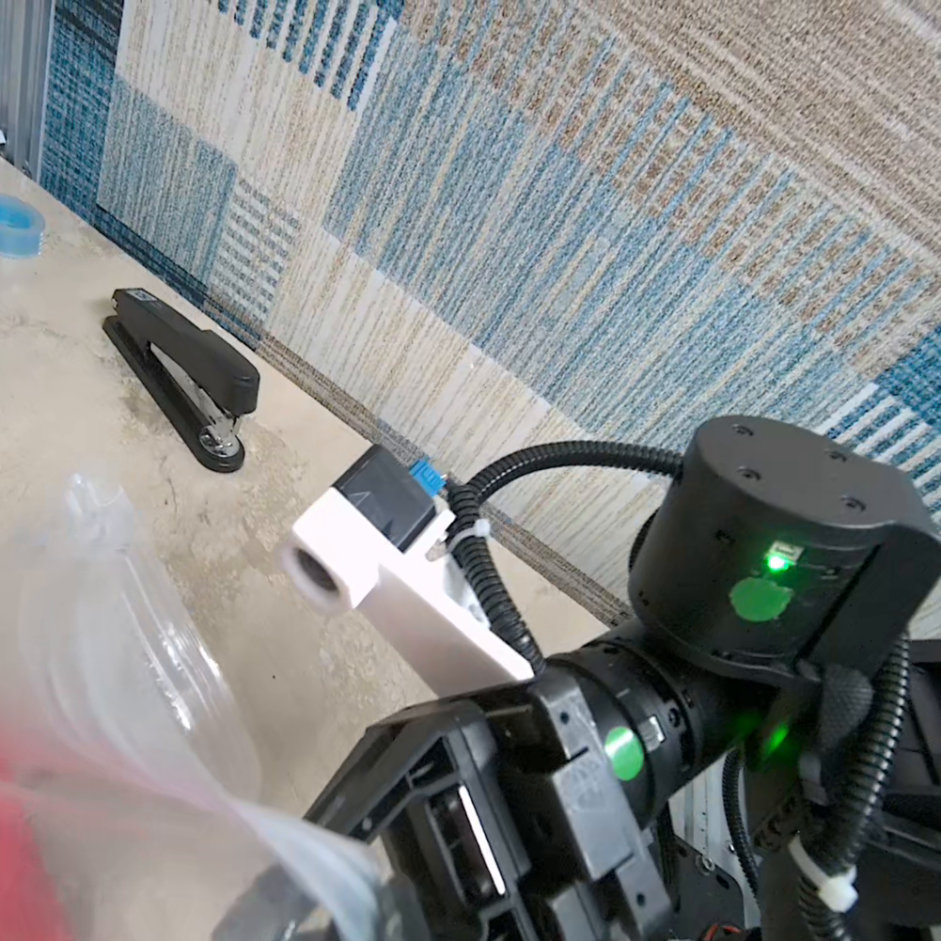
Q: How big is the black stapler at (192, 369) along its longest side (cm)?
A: 13.1 cm
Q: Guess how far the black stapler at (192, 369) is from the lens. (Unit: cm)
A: 43.9 cm
